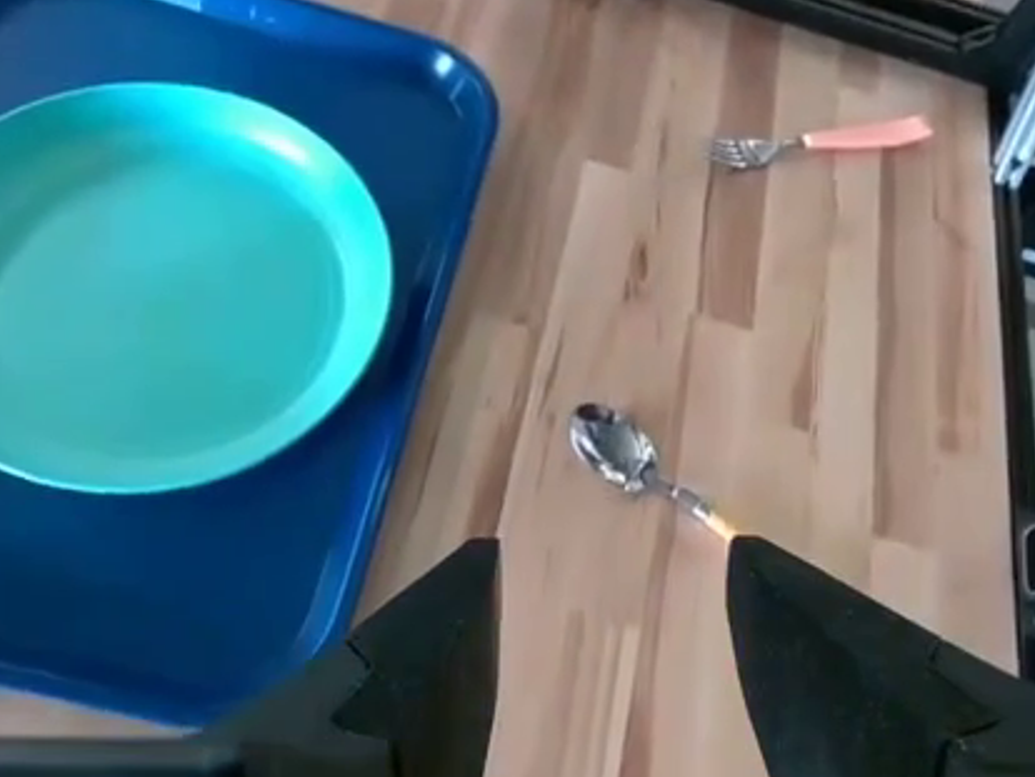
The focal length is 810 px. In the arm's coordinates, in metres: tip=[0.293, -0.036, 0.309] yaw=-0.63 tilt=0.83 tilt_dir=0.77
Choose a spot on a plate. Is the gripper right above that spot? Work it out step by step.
Plate: at (133, 281)
Spot straight below the gripper: (455, 766)
Offset right in the picture ≈ -0.196 m
Offset up in the picture ≈ 0.252 m
Picture right, in the arm's axes = (cos(yaw), sin(yaw)) = (cos(-0.63), sin(-0.63)) = (0.808, -0.589)
Picture up, in the arm's axes = (-sin(yaw), cos(yaw)) = (0.589, 0.808)
Move = offset right * picture right + offset up * picture up = -0.196 * (0.808, -0.589) + 0.252 * (0.589, 0.808) = (-0.010, 0.319) m
New position = tip + move = (0.293, -0.036) + (-0.010, 0.319) = (0.283, 0.283) m
Length of the move = sqrt((-0.010)^2 + 0.319^2) = 0.319 m
Lined up (within 0.02 m)? 0.319 >= 0.02, so no
